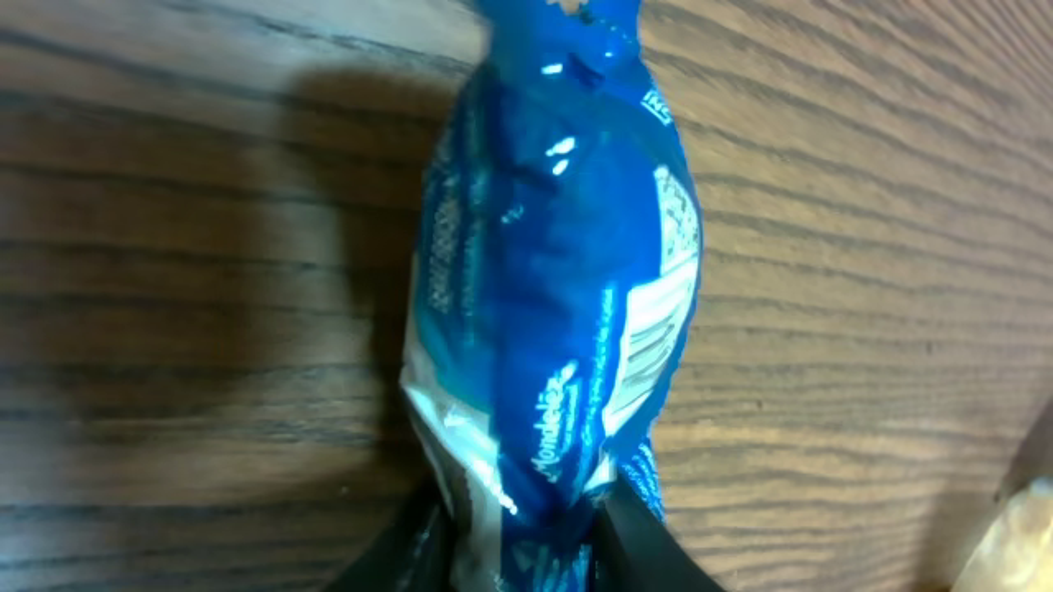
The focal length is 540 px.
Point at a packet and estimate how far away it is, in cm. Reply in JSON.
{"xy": [556, 265], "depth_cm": 5.8}
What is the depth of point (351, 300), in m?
0.083
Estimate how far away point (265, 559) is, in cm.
8.4
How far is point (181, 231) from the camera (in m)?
0.070
